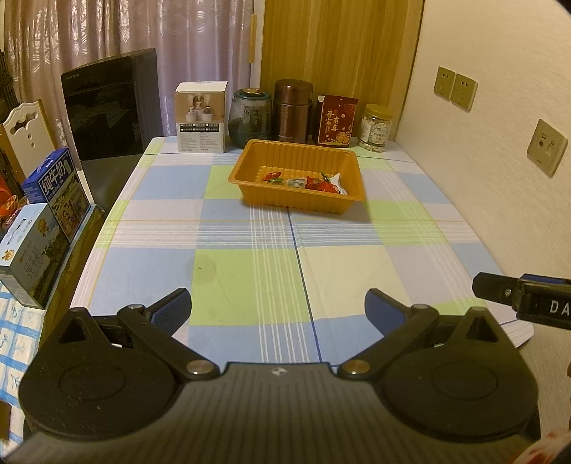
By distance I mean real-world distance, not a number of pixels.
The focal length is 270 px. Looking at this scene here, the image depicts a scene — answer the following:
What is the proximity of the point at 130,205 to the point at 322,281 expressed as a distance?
17.07 inches

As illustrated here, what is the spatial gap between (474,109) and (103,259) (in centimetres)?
90.4

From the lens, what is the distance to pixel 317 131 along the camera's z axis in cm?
76.8

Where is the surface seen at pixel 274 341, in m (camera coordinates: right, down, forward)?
(-0.006, 0.158, 0.344)

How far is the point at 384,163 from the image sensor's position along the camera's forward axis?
766mm

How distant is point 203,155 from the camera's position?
2.335ft

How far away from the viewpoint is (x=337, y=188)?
1.822 ft

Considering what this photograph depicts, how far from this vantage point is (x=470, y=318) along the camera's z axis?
0.237ft

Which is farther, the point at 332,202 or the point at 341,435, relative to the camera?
the point at 332,202

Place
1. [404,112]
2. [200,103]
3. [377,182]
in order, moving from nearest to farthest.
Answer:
[200,103] < [377,182] < [404,112]

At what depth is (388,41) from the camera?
0.654m

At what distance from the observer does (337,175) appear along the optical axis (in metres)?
0.643

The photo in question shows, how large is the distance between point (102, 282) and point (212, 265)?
0.201 m

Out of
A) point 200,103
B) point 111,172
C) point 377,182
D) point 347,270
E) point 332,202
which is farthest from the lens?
point 111,172

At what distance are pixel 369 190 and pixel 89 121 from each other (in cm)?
98.3

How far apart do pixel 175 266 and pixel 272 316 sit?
7.29 inches

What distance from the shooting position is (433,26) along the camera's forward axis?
55.6cm

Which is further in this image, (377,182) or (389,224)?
(377,182)

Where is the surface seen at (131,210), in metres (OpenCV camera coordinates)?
(-0.318, -0.033, 0.514)

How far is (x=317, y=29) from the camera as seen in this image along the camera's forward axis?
0.624 metres

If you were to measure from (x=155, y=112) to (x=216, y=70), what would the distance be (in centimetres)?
63.1

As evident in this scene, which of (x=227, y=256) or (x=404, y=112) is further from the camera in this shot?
(x=404, y=112)

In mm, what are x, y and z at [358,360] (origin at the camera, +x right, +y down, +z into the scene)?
(21, 36, 62)
